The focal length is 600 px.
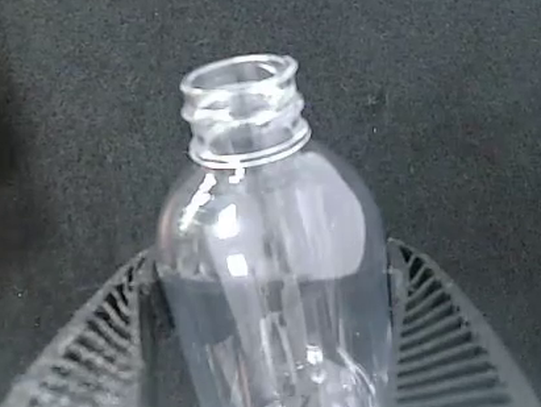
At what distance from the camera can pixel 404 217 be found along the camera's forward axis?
22.3 centimetres

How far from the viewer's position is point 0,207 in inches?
9.59

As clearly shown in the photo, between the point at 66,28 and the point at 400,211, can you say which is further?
the point at 66,28

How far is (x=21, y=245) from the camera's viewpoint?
238 millimetres

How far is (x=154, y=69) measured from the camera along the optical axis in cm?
25.4

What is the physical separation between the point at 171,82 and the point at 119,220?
6.2 cm

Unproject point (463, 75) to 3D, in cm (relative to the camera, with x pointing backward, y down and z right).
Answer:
(-23.6, -5.1, 7.7)

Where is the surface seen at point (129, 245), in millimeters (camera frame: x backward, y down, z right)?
(-233, 16, -54)

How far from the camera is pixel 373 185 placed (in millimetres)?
228

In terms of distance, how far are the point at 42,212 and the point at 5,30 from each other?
0.292 feet

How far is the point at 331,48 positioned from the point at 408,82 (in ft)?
0.116

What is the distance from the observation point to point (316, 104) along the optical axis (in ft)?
0.788

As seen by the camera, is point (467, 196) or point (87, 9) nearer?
point (467, 196)

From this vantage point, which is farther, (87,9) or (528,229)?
(87,9)

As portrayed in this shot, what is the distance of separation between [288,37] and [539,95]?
0.103 metres

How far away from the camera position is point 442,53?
0.240 m

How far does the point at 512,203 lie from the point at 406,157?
1.67 inches

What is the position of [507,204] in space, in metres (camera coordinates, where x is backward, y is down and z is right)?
(-0.220, 0.000, 0.088)

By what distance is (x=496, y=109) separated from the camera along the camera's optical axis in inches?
9.08

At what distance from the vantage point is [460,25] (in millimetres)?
242

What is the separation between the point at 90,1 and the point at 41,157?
0.075m
